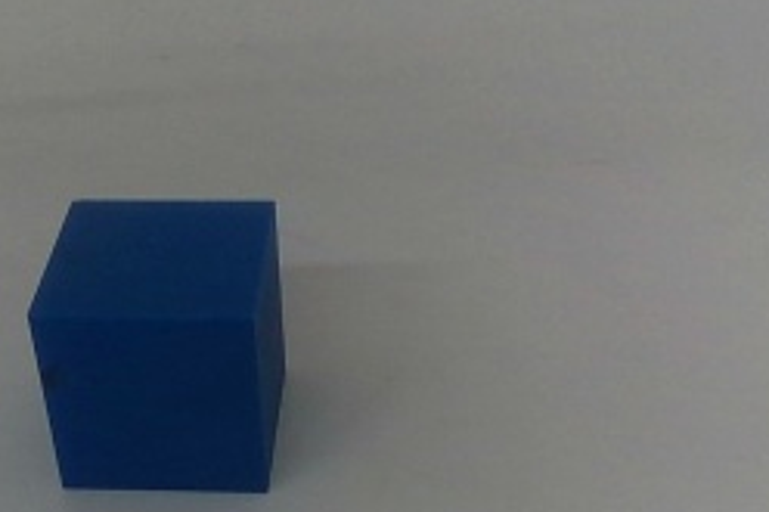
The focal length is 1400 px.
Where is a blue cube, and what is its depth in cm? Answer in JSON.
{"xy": [156, 345], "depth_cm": 31.1}
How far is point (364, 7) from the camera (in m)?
0.56
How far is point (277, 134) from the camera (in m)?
0.48
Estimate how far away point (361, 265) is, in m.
0.41
